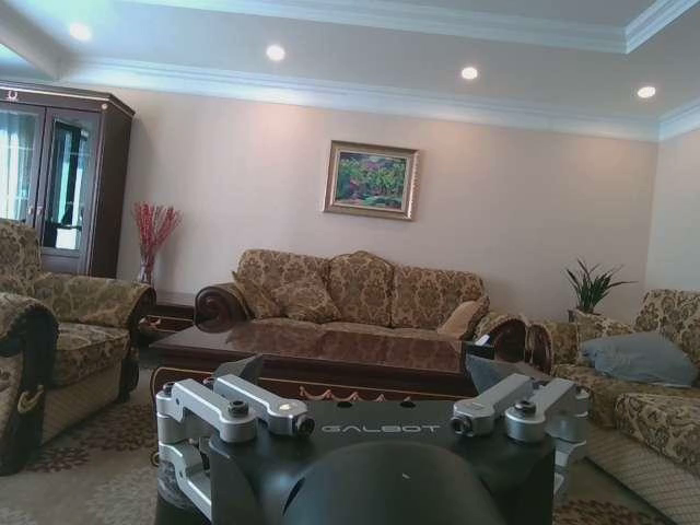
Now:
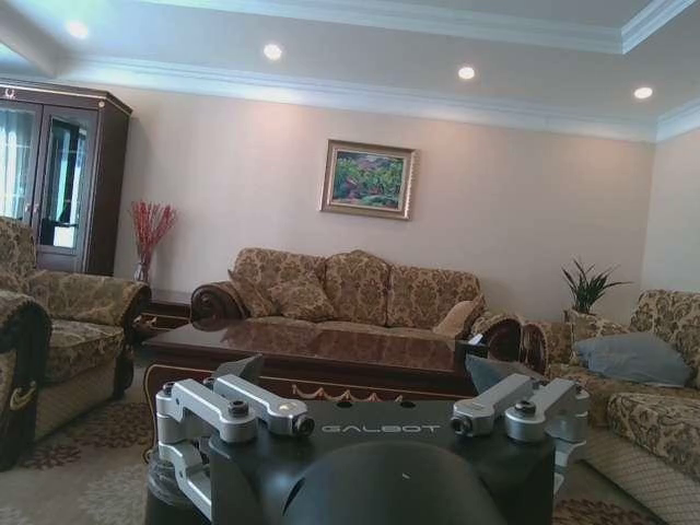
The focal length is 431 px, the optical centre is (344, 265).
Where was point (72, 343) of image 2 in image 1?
[78, 346]
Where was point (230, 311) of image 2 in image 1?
[234, 312]
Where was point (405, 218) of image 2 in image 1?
[408, 218]
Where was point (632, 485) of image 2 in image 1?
[641, 485]
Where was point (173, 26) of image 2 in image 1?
[176, 28]
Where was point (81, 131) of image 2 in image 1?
[83, 133]
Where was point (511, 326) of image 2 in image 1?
[515, 326]
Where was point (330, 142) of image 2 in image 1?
[333, 143]
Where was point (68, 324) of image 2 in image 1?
[74, 326]
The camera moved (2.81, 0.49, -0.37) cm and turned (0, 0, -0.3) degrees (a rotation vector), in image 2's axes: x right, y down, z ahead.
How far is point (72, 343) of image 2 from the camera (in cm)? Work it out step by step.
In image 1: (78, 346)
Lens distortion: small
With the camera's turn undone = (78, 346) rotated by (0, 0, 0.3) degrees = (78, 345)
Disparity in x = 78 - 72 = 6 px, too small to triangulate
Depth by eye: about 183.3 cm
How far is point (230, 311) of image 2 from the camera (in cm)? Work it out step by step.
In image 1: (234, 312)
Lens distortion: small
With the camera's turn undone = (234, 312) rotated by (0, 0, 0.3) degrees = (234, 311)
Disparity in x = 234 - 230 = 4 px, too small to triangulate
Depth by eye: about 293.4 cm
